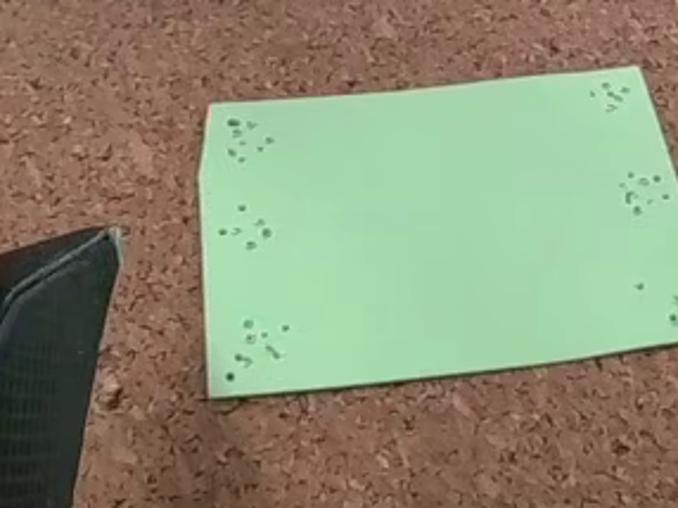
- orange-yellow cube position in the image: Orange-yellow cube not visible
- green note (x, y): (449,224)
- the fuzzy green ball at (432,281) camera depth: Not in frame
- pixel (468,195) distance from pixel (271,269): 3.3 cm
